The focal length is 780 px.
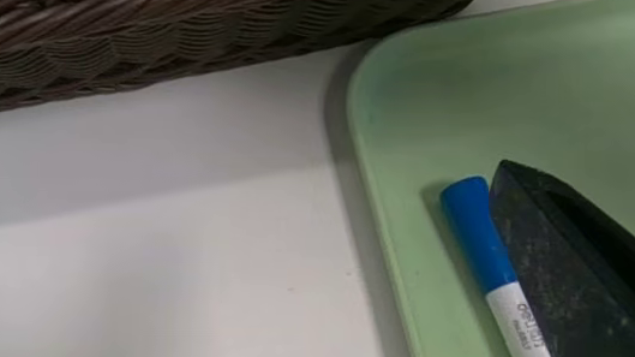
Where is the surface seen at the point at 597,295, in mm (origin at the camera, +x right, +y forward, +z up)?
(32, 102, -14)

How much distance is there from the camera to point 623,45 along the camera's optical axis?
1.071 ft

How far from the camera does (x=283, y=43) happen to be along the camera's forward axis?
0.30 m

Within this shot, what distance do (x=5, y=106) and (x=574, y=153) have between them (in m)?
0.21

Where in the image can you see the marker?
[527, 332]

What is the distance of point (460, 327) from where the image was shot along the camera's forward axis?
27.3cm

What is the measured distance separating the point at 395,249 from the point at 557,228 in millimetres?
173

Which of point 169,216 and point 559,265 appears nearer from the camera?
point 559,265

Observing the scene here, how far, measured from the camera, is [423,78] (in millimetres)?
314

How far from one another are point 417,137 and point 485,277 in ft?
0.20

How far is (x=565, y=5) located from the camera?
1.062 feet

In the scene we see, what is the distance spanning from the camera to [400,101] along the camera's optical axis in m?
0.31

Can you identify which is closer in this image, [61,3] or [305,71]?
[61,3]

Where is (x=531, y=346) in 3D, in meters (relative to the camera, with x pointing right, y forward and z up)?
(0.064, 0.258, -0.052)

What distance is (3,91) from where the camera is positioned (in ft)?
0.90

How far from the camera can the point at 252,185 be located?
292mm

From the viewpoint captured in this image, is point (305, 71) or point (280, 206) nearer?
point (280, 206)

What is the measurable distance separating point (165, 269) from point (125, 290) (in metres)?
0.02
